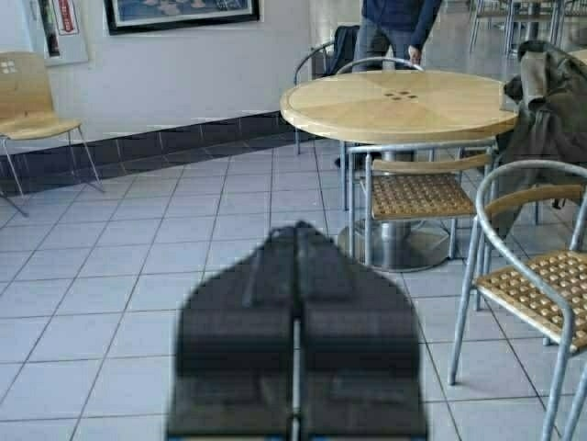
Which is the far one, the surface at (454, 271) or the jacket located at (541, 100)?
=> The surface at (454, 271) is more distant.
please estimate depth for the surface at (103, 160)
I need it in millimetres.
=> The surface at (103, 160) sits about 3485 millimetres away.
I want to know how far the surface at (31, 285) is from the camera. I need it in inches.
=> I'd estimate 92.9 inches.
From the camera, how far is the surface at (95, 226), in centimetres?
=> The surface at (95, 226) sits about 279.9 centimetres away.
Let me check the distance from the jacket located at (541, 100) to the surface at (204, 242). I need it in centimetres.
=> That's roughly 149.6 centimetres.
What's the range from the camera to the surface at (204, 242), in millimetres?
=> Around 2608 millimetres.
